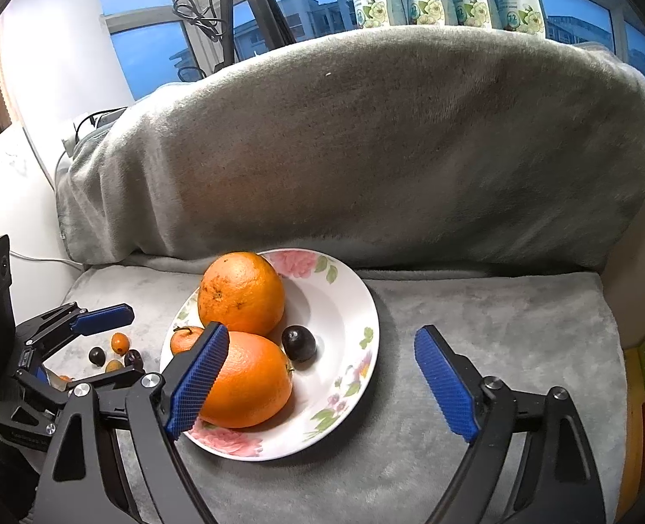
- camera-to-pixel column 195, row 435 distance: 135 millimetres
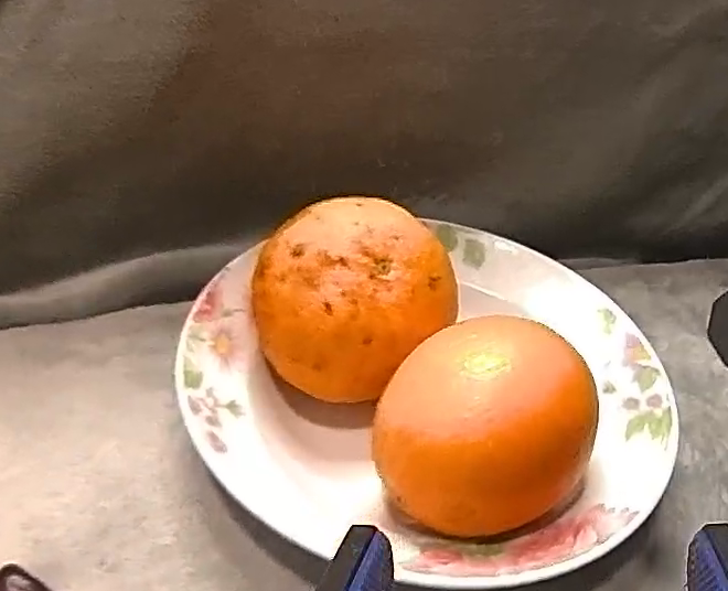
- camera-to-pixel column 117, row 36 distance: 218 millimetres
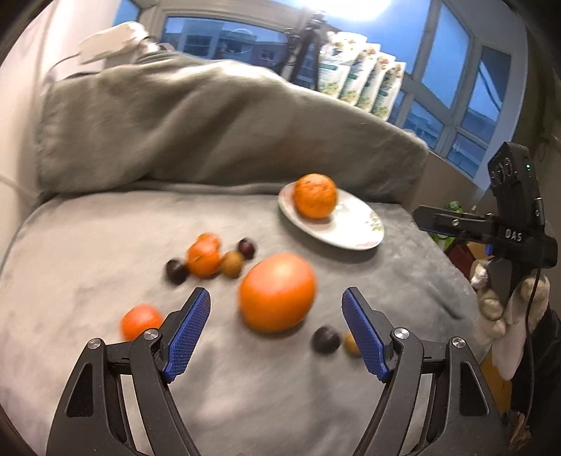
- camera-to-pixel column 383, row 185 distance: 467 millimetres
